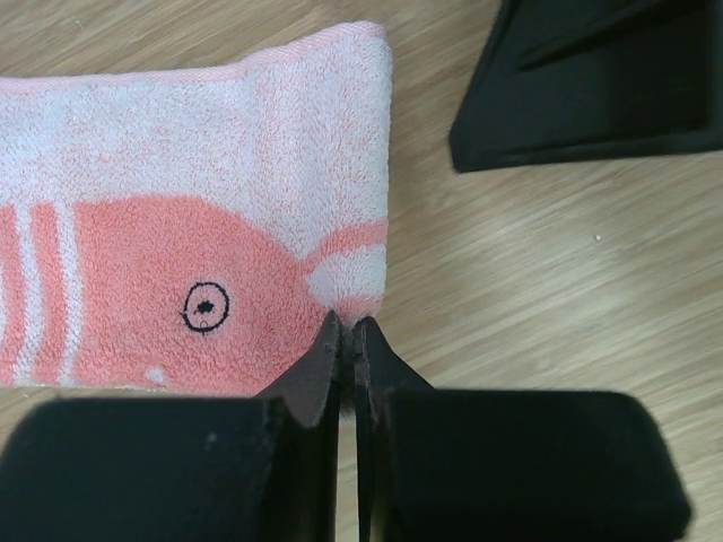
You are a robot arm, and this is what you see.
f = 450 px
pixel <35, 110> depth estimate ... 18 cm.
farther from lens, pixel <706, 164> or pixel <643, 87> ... Pixel <706, 164>.
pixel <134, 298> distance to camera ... 18 cm.
